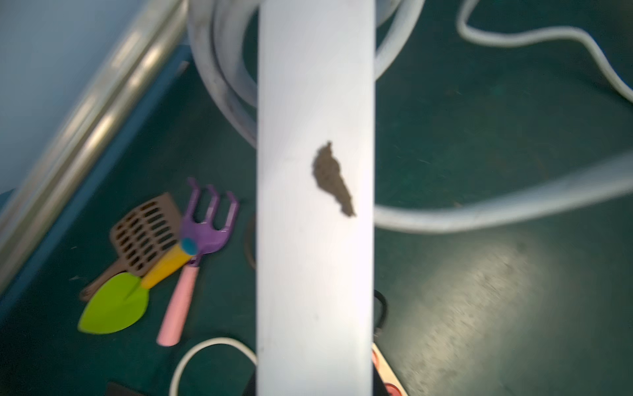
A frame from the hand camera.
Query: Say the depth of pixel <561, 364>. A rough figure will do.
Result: I'd say 24 cm.
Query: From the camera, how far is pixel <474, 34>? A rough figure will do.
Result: I'd estimate 28 cm.
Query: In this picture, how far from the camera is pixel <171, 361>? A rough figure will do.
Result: 30 cm from the camera.
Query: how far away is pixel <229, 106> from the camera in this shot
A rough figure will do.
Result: Roughly 8 cm from the viewpoint.
